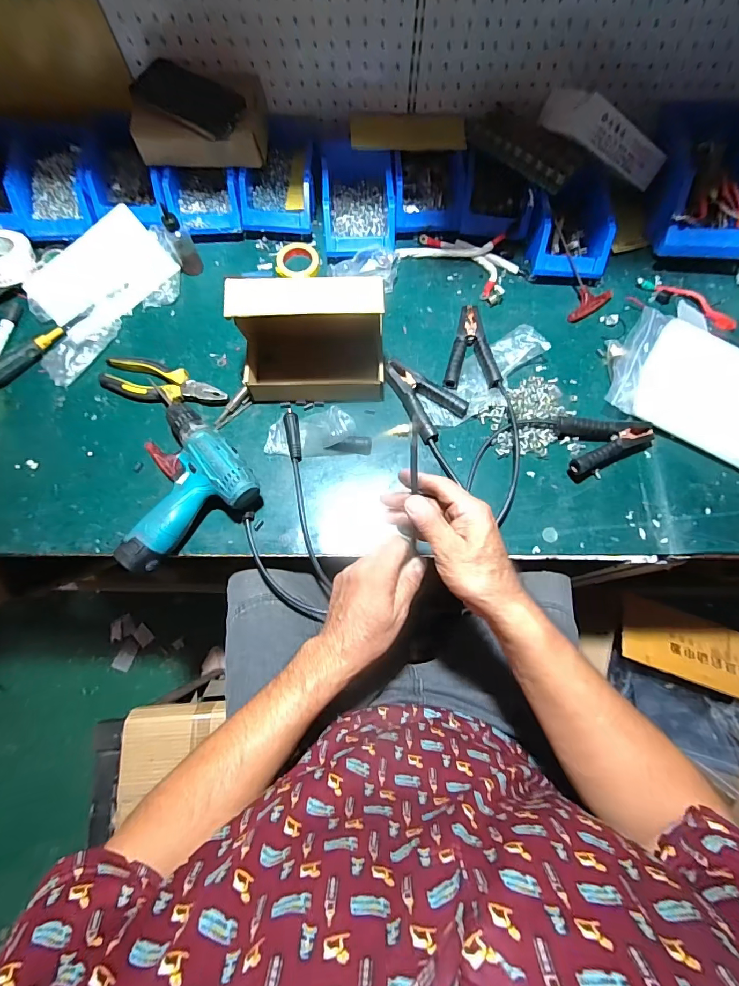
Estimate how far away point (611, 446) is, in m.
0.588
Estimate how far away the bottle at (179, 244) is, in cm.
66.1
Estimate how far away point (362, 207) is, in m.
0.663
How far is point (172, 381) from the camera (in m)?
0.623
